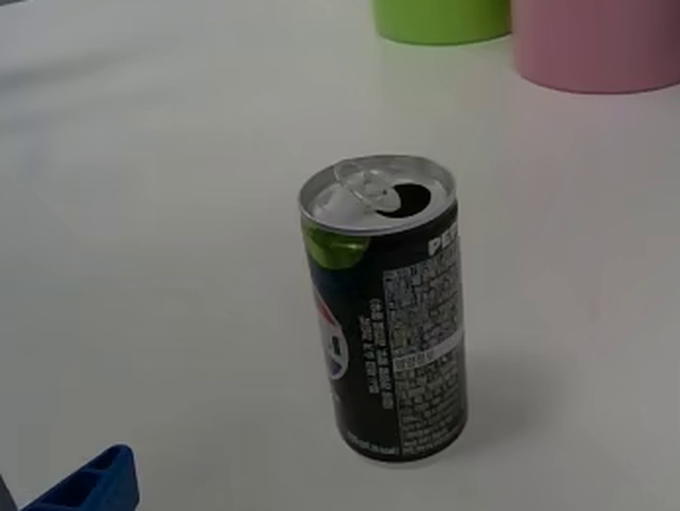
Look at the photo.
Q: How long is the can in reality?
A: 113mm.
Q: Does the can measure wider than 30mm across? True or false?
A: True.
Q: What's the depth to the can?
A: 249mm.
